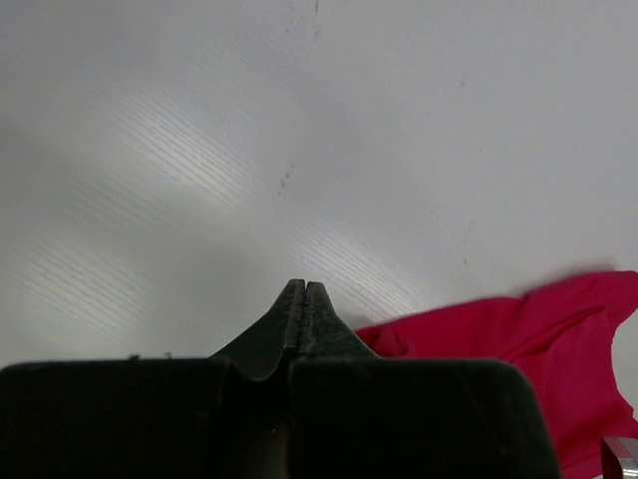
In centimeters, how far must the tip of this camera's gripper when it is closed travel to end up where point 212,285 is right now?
15.4

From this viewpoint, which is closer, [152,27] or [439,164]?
[152,27]

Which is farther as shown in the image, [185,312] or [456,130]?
[456,130]

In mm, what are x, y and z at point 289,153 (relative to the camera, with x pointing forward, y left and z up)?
(291, 24, 68)

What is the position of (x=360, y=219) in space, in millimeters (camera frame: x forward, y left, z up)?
(315, -31, 21)

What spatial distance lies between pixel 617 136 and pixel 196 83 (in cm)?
40.8

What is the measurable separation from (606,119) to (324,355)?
445 mm

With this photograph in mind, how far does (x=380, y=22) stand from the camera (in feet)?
0.985

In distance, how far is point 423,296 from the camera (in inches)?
13.52

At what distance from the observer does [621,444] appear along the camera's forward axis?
0.268 meters

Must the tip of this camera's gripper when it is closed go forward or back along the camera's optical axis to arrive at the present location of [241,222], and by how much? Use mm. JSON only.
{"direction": "forward", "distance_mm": 136}

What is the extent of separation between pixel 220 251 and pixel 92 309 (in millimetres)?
93

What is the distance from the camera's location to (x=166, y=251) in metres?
0.272

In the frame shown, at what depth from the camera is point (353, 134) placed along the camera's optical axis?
30.5 cm

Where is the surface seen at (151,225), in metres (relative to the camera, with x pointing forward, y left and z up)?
(0.266, 0.117, 0.014)

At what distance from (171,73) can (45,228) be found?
12.9 centimetres

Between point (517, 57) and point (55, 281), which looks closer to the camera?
point (55, 281)

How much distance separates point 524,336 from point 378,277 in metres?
0.166

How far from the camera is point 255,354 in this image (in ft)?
0.260

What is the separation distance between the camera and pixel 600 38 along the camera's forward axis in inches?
14.51

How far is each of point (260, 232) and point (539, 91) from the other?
287 mm

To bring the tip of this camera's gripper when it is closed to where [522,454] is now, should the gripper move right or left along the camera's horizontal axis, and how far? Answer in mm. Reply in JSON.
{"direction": "right", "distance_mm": 21}

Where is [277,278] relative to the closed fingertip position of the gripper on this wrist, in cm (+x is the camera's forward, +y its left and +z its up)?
(15.0, 2.8, -1.0)

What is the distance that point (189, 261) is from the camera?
27.7 cm

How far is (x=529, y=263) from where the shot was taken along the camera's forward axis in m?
0.378
